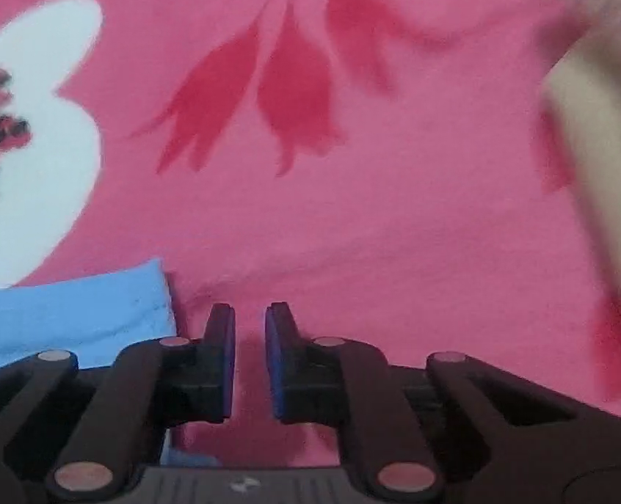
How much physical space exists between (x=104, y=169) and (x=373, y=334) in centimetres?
14.0

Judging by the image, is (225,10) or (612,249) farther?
(225,10)

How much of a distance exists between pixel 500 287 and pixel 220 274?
10.2cm

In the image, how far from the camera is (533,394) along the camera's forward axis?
81mm

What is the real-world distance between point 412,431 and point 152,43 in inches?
9.95

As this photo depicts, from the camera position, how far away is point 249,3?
26.5cm

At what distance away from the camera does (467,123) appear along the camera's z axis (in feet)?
0.719

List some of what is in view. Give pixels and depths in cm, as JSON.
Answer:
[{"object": "bedspread", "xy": [310, 210], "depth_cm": 21.1}]

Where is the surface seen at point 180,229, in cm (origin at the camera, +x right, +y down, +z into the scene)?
(-5.1, -0.9, 21.6)

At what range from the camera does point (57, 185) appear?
0.235m

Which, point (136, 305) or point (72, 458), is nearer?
point (72, 458)

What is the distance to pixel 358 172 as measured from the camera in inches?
8.50

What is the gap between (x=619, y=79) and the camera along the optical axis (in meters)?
0.175

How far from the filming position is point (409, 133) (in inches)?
8.70

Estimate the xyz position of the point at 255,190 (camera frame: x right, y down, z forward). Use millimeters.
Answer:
(-22, -24, 218)

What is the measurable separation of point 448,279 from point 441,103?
0.079m

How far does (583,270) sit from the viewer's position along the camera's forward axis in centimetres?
18.8

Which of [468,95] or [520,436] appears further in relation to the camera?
[468,95]
